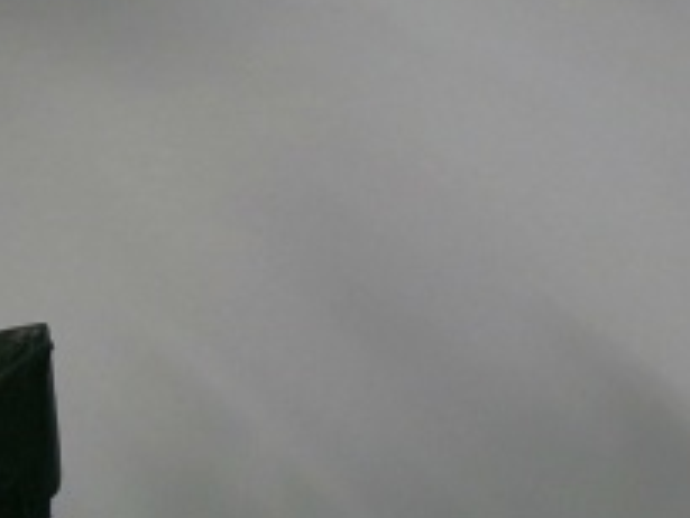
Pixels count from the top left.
### Looking at this photo, what's the depth of the point at x=543, y=395 in mm? Return JSON.
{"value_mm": 151}

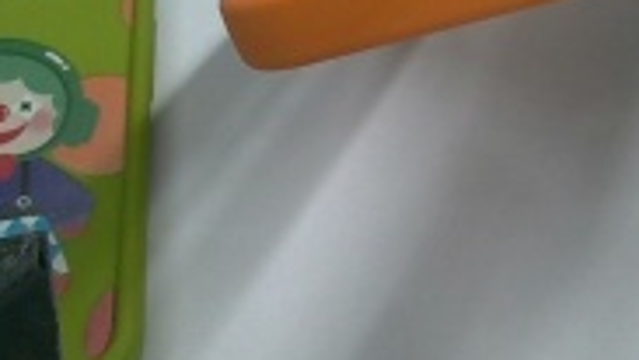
### Looking at this photo, what's the depth of the point at x=417, y=173 in mm? Return JSON.
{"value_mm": 212}

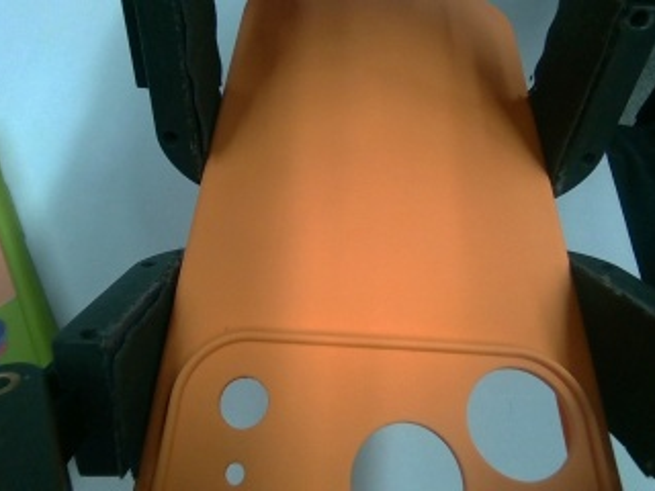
### Looking at this photo, what's the depth of the point at x=123, y=307 in mm? Return JSON.
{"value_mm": 67}

